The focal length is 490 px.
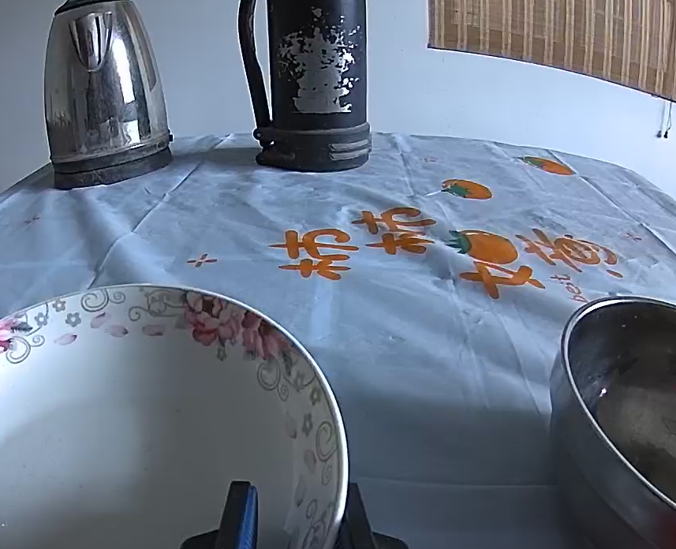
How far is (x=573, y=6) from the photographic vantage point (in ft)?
4.882

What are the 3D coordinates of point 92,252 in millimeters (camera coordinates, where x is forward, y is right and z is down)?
(349, -191, -24)

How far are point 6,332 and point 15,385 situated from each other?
0.074ft

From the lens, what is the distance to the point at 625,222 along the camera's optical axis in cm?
46.1

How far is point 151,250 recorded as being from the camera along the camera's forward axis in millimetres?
347

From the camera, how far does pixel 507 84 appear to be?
1.652 metres

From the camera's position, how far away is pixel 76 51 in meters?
0.458

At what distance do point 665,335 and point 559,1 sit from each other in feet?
6.049

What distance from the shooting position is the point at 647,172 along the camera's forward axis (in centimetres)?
171.7

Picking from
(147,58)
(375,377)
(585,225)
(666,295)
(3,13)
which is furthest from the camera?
(3,13)

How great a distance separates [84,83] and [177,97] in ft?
4.497

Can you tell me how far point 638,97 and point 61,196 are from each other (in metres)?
1.986

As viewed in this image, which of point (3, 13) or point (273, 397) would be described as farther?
point (3, 13)

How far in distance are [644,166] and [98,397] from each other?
213.6 cm

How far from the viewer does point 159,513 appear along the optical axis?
12.9cm

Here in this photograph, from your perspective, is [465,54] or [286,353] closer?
[286,353]

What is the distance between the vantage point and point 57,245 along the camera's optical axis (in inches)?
14.48

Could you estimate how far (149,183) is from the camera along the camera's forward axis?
50.9 centimetres

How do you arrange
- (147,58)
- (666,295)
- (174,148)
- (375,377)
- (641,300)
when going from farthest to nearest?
(174,148)
(147,58)
(666,295)
(375,377)
(641,300)

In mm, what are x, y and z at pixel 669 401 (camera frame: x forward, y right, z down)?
(161, 138, 43)

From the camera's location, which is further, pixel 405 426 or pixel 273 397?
pixel 405 426

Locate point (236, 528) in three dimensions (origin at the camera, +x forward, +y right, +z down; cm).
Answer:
(8.1, -1.9, 4.8)

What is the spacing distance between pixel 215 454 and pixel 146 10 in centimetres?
191.5
